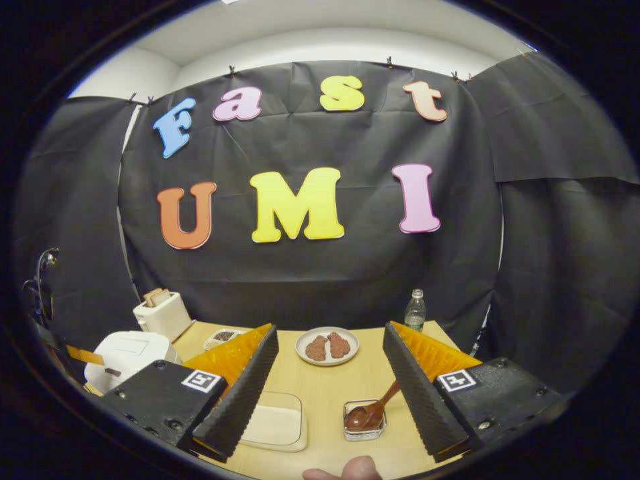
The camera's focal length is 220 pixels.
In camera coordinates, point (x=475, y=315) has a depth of 0.76 m.
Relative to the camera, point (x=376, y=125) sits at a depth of 0.78 m.
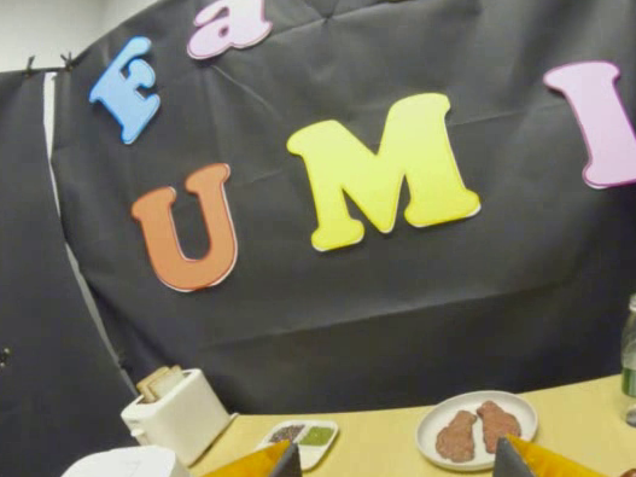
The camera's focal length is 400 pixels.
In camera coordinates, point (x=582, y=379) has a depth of 0.61 m.
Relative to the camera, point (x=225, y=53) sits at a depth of 0.89 m.
